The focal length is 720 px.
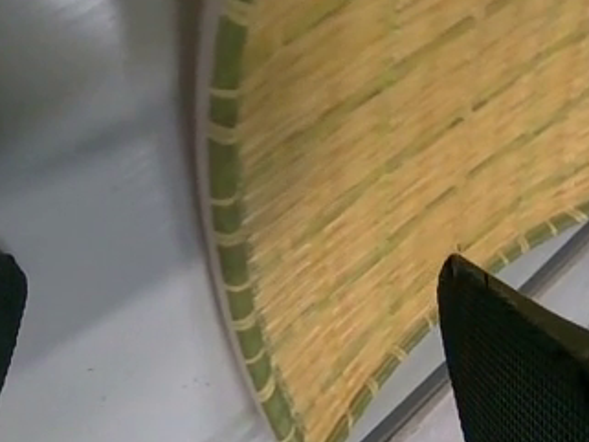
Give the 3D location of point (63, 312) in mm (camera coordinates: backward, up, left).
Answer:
(-162, -21, 52)

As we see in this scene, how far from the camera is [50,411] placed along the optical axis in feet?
0.577

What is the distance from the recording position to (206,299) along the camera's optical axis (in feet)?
0.648

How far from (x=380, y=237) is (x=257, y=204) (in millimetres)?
69

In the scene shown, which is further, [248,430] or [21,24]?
[248,430]

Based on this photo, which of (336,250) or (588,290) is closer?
(336,250)

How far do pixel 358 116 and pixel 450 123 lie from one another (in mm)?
52

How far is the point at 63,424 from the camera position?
0.596 feet

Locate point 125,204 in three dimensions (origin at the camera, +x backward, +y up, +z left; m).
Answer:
(-0.158, 0.004, 0.037)

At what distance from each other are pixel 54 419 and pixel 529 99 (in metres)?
0.193

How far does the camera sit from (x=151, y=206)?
0.164 metres

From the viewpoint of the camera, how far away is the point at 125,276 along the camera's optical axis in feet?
0.557

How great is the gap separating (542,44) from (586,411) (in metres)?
0.194

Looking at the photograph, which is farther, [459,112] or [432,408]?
[432,408]

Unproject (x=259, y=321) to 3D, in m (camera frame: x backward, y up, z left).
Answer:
(-0.205, -0.028, 0.010)

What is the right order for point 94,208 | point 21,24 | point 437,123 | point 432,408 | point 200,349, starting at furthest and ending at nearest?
point 432,408 > point 437,123 > point 200,349 > point 94,208 > point 21,24

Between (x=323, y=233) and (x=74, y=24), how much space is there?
0.351 feet

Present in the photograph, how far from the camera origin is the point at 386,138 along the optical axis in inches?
8.35

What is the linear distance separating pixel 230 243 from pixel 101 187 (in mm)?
38

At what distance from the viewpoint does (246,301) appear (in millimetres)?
193

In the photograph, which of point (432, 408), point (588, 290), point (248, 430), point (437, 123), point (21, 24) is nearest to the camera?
point (21, 24)

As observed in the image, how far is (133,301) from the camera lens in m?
0.177

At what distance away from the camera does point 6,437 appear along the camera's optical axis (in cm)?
17.0
